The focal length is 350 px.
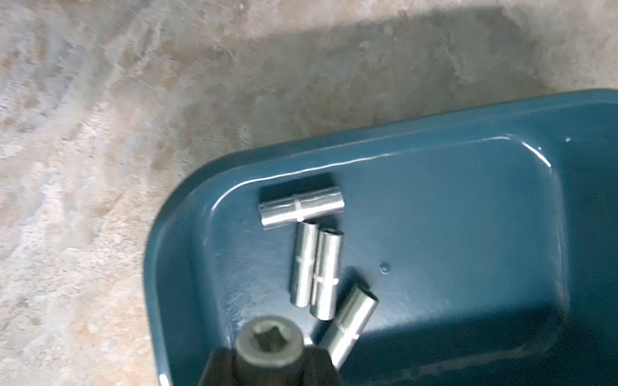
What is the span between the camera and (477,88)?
220 mm

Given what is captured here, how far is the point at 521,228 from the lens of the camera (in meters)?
0.234

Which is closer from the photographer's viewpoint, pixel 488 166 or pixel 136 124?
pixel 136 124

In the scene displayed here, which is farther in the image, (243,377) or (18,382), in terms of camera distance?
(18,382)

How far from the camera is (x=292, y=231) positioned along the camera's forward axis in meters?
0.213

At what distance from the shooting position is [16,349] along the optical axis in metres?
0.202

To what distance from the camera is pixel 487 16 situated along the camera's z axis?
214 mm

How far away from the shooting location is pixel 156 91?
0.192 metres

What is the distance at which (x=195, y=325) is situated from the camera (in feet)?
0.630

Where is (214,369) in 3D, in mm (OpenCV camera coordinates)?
(-23, 39, 85)

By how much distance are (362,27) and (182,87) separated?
11.0cm

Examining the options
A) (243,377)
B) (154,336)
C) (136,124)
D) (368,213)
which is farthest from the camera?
(368,213)

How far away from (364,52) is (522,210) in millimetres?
133

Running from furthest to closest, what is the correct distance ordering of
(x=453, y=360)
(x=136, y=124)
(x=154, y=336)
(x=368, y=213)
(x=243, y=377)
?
1. (x=453, y=360)
2. (x=368, y=213)
3. (x=136, y=124)
4. (x=154, y=336)
5. (x=243, y=377)

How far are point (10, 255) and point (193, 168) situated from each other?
4.72 inches

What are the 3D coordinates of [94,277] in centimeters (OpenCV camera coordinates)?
(-13.0, 4.8, 20.3)

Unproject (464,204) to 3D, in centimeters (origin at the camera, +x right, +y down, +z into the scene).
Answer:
(9.3, 0.6, 22.7)

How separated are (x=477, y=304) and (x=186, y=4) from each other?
0.802ft

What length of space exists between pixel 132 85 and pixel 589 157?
257mm

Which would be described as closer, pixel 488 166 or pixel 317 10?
pixel 317 10

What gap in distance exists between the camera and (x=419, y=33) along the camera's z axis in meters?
0.210

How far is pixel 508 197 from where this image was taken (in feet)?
0.755
